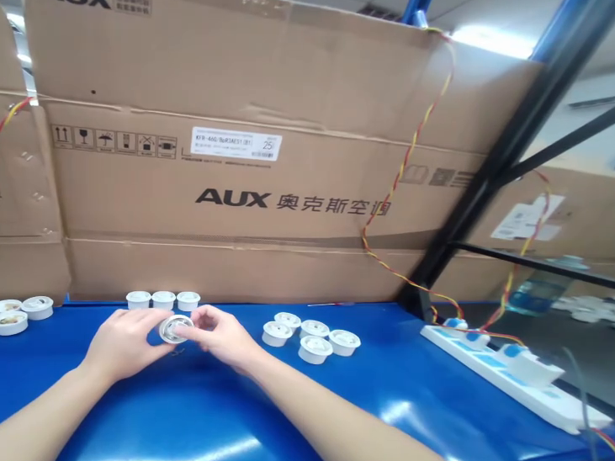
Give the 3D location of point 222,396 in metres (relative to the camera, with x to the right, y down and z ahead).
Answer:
(-0.097, 0.280, 0.296)

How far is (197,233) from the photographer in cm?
46.4

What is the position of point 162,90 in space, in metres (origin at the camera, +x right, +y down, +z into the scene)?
(-0.201, -0.264, 0.369)

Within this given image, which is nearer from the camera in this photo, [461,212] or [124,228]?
[124,228]

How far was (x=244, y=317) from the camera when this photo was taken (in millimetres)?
601

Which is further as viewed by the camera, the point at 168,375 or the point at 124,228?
the point at 124,228

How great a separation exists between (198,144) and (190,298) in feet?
1.227

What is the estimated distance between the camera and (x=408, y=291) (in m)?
0.787

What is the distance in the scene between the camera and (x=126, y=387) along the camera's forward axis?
0.257 m

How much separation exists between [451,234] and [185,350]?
2.096ft

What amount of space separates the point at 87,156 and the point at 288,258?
44.0 centimetres

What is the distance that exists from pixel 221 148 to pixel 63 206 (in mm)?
293

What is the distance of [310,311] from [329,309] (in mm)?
47

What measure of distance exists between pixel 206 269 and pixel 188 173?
0.805ft

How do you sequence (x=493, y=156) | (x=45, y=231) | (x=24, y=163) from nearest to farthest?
1. (x=24, y=163)
2. (x=45, y=231)
3. (x=493, y=156)

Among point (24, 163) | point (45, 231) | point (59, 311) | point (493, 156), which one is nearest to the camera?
point (24, 163)

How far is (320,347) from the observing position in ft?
1.456

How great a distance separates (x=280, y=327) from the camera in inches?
18.01

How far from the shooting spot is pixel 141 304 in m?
0.441

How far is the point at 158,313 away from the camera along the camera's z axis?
283 millimetres

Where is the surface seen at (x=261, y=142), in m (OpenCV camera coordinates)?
(-0.077, -0.185, 0.459)

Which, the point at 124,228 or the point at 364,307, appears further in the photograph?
the point at 364,307

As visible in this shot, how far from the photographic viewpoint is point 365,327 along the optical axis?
705 mm
